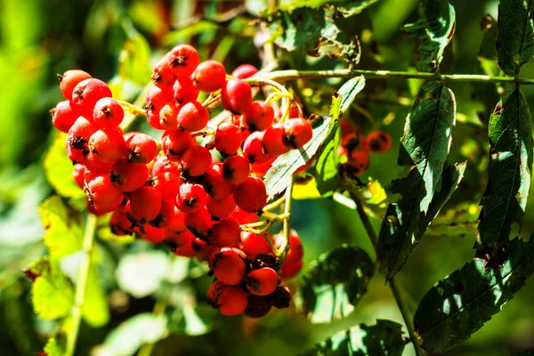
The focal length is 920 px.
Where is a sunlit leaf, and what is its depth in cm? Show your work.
Position in the image: (506, 170)
Edge pixels: (494, 248), (517, 88)
Size in the image = sqrt((517 - 494)^2 + (248 - 88)^2) = 162 px
Real size ≈ 4.1 cm
Depth = focal length * real size / size in the image = 920 * 4.1 / 162 = 23.3 cm
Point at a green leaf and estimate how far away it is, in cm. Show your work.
Position in the image: (421, 177)
Edge pixels: (387, 279), (442, 84)
Size in the image = sqrt((442 - 387)^2 + (279 - 84)^2) = 203 px
Real size ≈ 5.1 cm
Depth = focal length * real size / size in the image = 920 * 5.1 / 203 = 23.1 cm
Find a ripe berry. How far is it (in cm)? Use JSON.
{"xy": [89, 95], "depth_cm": 23.6}
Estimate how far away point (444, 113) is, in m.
0.237
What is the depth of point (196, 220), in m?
0.236
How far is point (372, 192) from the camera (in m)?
0.269
